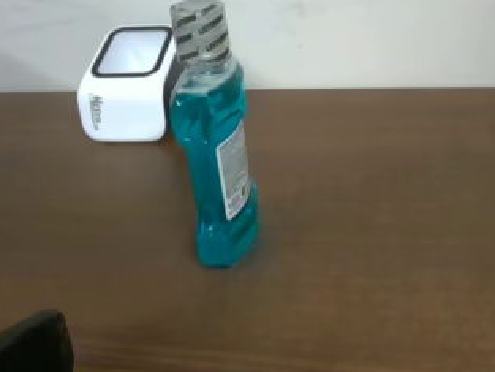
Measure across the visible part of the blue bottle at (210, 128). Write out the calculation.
Real size ≈ 17.6 cm
Endpoints: (195, 1), (227, 266)
Size in pixels = √((227 - 195)² + (266 - 1)²) = 267 px
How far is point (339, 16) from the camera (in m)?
0.596
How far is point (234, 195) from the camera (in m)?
0.339
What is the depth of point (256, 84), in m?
0.647
